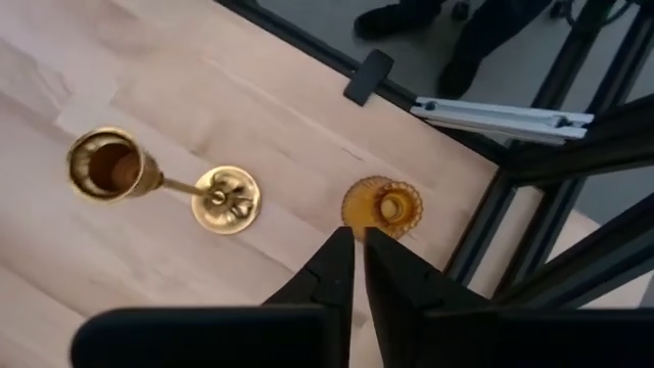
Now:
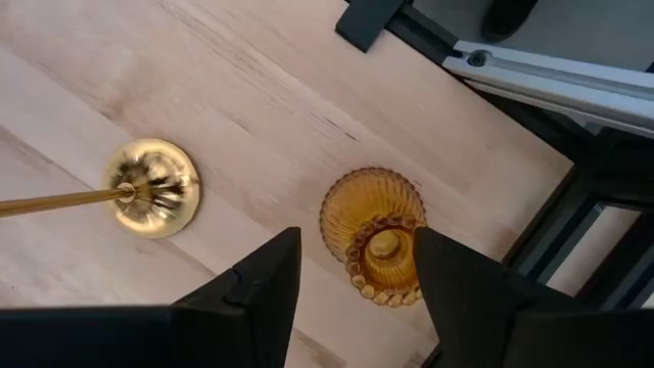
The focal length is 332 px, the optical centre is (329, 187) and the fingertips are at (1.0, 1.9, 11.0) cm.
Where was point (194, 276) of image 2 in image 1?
[256, 261]
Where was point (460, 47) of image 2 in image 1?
[419, 100]
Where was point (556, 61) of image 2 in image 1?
[476, 104]
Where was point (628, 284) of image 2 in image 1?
[539, 240]
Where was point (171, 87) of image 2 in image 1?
[239, 133]
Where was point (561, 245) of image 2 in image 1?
[496, 214]
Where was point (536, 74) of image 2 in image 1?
[465, 112]
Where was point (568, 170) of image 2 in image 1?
[495, 170]
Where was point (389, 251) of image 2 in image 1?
[395, 212]
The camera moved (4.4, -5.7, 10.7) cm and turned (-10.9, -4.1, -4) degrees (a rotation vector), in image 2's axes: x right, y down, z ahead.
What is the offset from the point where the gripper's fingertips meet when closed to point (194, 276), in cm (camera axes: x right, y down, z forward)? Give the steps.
Match in image 1: (256, 261)
Lens distortion: small
With the camera's turn undone = (256, 261) rotated by (10.9, 4.1, 4) degrees = (279, 192)
Parallax in x = 279 − 194 = 85 px
Pixels from centre = 279 − 329 = -50 px
Depth = (focal length × move right − pixels from centre × move ahead) / parallax = (332 × 4.4 − (-50) × 10.7) / 85 = (1460.8 − (-535)) / 85 = 1995.8 / 85 = 23.5 cm
Right of the camera = (x − centre x) × depth / focal length = (194 − 329) × 23.5 / 332 = -9.6 cm
Down from the camera = (y − centre y) × depth / focal length = (276 − 187) × 23.5 / 332 = 6.3 cm
From the fingertips = (right, down, depth) − fingertips = (-9.6, 6.3, 23.5) − (1.0, 1.9, 11.0) = (-10.6, 4.4, 12.5) cm
Would closing now pinch that exact spot? no
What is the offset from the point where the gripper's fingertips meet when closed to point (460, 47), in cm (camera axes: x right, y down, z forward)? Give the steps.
Match in image 1: (419, 100)
Lens distortion: small, but the parallax is too slight for a reliable depth
Depth by eye ≈ 21.0 cm
Right of the camera = (x − centre x) × depth / focal length = (460 − 329) × 21.0 / 332 = 8.3 cm
Down from the camera = (y − centre y) × depth / focal length = (47 − 187) × 21.0 / 332 = -8.9 cm
From the fingertips = (right, down, depth) − fingertips = (8.3, -8.9, 21.0) − (1.0, 1.9, 11.0) = (7.3, -10.8, 10.0) cm
Would closing now pinch that exact spot? no
